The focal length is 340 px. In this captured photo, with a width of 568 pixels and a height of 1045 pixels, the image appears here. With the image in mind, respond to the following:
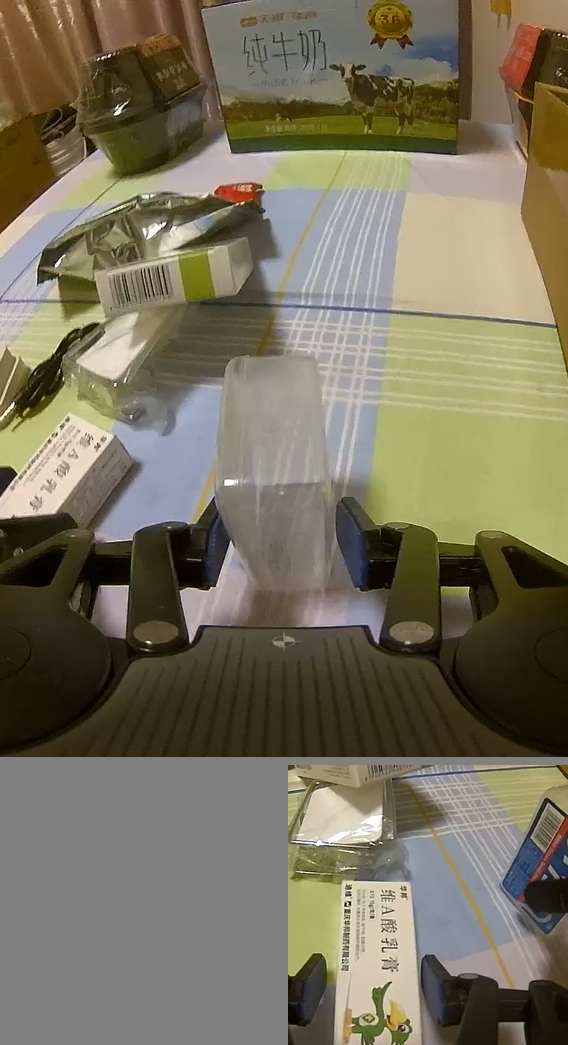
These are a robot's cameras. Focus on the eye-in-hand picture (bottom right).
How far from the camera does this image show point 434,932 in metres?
0.21

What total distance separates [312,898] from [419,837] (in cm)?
9.5

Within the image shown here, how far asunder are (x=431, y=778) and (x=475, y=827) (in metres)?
0.07

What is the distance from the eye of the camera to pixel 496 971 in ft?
0.66

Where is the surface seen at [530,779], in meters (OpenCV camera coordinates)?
(0.112, -0.128, 0.325)

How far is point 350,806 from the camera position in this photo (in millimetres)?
205

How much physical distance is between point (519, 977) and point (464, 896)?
65mm

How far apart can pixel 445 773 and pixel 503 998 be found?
0.26m

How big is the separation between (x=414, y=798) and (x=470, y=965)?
151 mm

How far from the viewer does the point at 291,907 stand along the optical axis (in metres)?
0.20

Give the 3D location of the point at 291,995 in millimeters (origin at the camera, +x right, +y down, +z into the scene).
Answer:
(-42, 29, 96)

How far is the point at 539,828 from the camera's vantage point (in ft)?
0.55

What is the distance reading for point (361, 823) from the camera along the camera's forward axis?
0.20m

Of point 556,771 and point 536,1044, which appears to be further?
point 556,771

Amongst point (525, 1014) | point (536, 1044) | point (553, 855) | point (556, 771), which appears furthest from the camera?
point (556, 771)

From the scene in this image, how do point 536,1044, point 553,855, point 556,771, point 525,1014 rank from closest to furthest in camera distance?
point 536,1044
point 525,1014
point 553,855
point 556,771

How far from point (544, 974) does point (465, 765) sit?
8.55 inches

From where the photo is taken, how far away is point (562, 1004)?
0.09 m

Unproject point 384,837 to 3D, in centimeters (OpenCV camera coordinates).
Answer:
(-2.6, -4.0, 19.5)

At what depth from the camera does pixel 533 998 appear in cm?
9.0

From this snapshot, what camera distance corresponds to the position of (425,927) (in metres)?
0.21

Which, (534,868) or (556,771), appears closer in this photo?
(534,868)

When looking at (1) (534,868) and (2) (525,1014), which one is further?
(1) (534,868)
